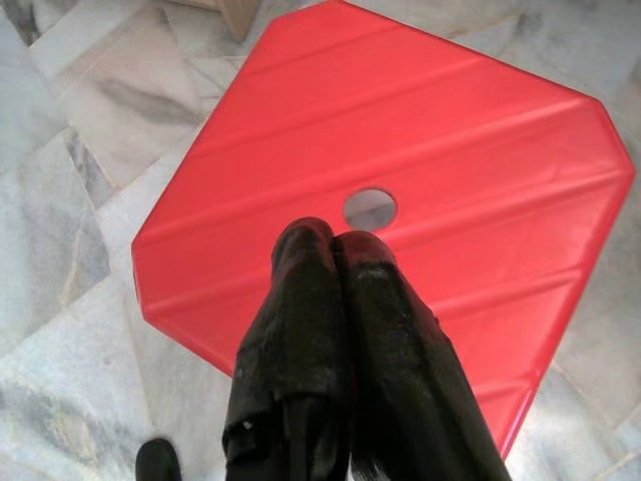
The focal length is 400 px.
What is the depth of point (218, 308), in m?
0.258
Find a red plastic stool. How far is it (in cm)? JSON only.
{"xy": [421, 129], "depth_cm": 26.4}
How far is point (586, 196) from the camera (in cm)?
24.2
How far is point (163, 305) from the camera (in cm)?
26.4
